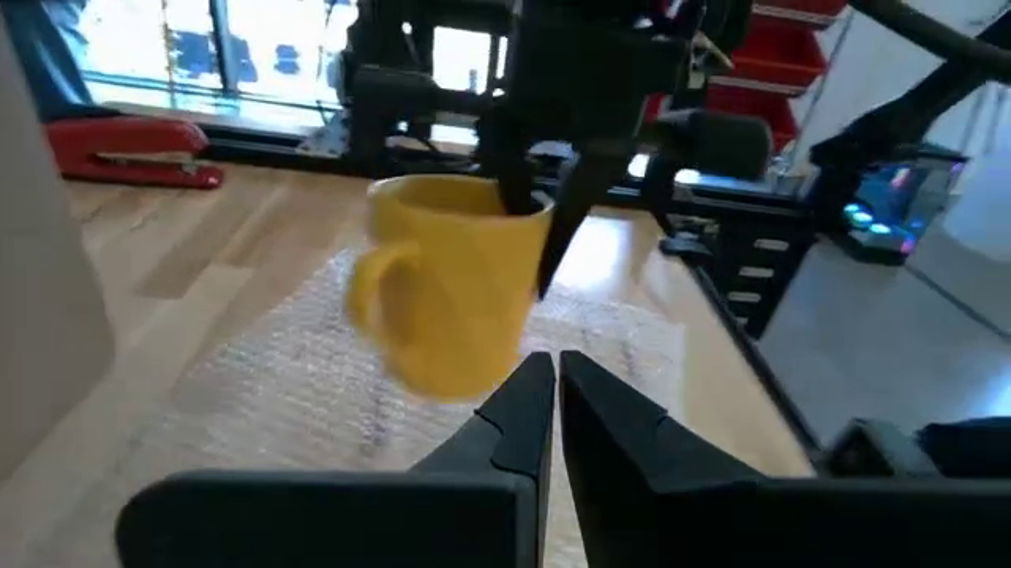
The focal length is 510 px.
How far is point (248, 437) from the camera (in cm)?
29.4
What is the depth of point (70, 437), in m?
0.28
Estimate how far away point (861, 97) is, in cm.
290.8
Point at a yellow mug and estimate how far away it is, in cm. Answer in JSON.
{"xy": [439, 298], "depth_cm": 23.6}
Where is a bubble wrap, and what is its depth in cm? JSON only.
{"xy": [293, 403], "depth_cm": 32.1}
